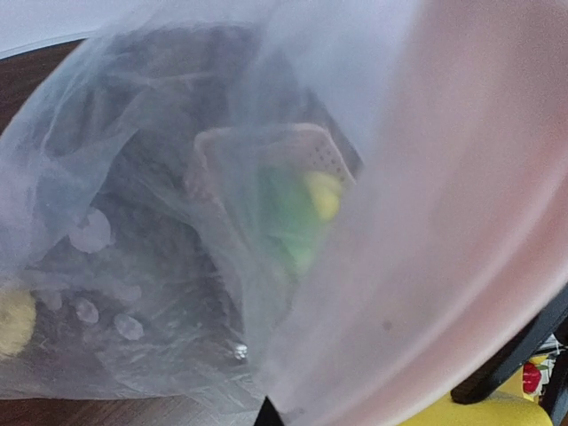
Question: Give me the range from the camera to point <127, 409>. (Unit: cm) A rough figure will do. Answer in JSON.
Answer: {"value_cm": 22}

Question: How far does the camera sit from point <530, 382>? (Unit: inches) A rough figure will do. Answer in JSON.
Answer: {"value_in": 19}

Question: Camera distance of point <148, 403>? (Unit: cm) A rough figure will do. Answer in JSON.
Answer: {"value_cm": 24}

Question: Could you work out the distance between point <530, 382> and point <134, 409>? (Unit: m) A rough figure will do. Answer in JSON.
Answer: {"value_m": 0.79}

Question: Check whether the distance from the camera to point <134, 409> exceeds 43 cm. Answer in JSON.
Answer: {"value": false}

